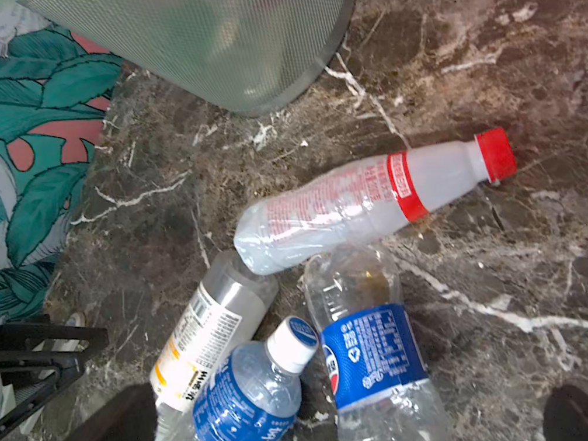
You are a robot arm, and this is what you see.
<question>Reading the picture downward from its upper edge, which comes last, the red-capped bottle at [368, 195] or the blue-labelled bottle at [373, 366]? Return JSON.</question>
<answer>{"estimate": "the blue-labelled bottle"}</answer>
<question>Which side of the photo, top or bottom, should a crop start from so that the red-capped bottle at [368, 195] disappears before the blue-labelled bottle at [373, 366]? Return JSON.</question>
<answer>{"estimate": "top"}</answer>
